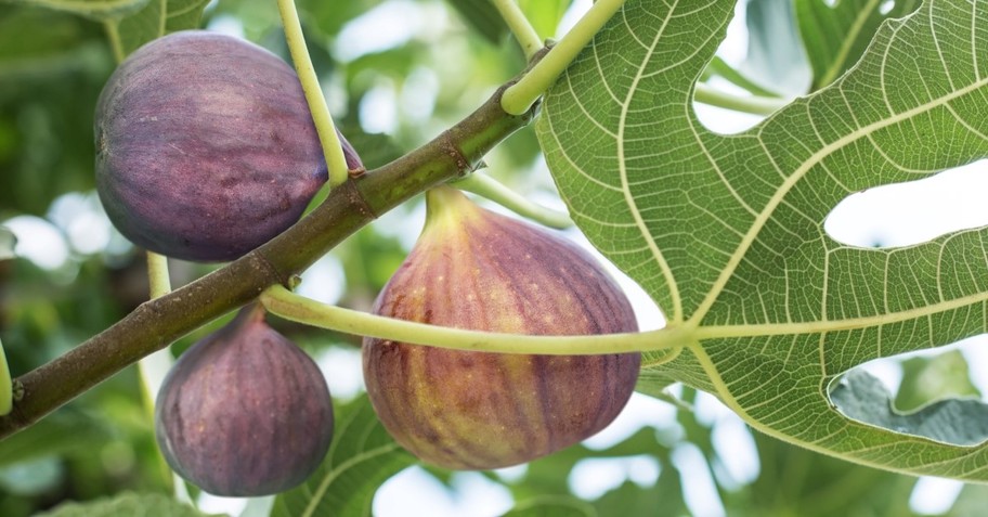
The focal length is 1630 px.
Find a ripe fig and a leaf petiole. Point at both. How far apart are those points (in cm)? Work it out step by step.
Ripe fig: at (506, 301), depth: about 30.8 cm
Leaf petiole: at (460, 337), depth: about 29.6 cm
Difference in the image plane: about 1.0 cm
Depth difference = 30.8 - 29.6 = 1.2 cm
Distance = sqrt(difference in the image plane^2 + depth difference^2) = sqrt(1.0^2 + 1.2^2) = 1.6 cm
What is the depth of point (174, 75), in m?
0.319
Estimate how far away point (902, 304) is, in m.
0.308
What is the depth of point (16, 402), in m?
0.325
